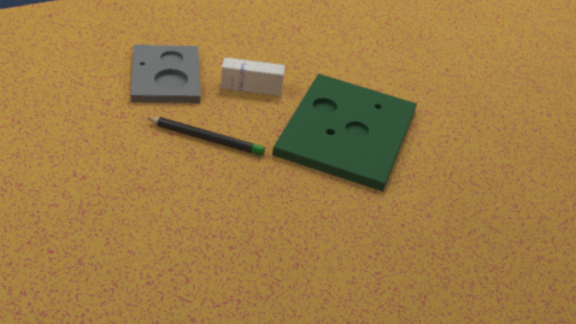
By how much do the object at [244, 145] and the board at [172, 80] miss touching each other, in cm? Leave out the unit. 3
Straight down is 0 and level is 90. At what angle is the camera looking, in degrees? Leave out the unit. 48
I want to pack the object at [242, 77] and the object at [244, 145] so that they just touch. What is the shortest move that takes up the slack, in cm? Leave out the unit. 7
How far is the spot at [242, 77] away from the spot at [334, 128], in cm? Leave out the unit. 11
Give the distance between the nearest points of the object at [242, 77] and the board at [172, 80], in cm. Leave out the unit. 2
